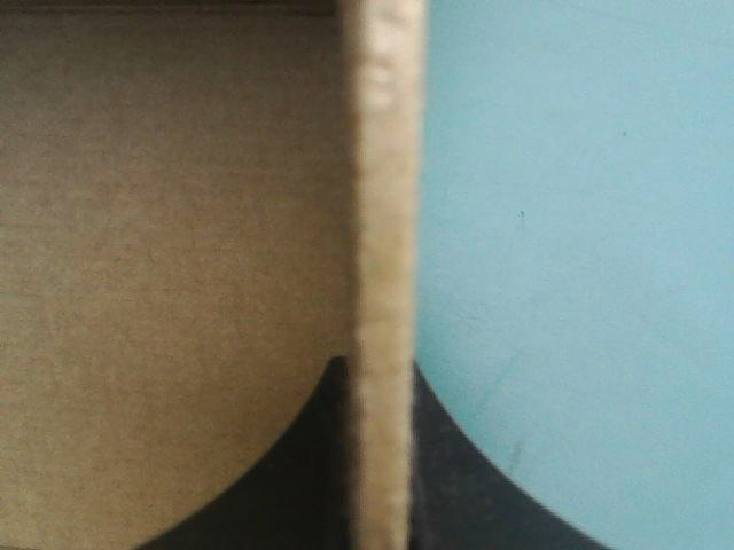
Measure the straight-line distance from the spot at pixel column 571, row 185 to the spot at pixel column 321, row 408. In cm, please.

That's roughly 33.0 centimeters.

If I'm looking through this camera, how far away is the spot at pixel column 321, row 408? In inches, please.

That's 3.7 inches.

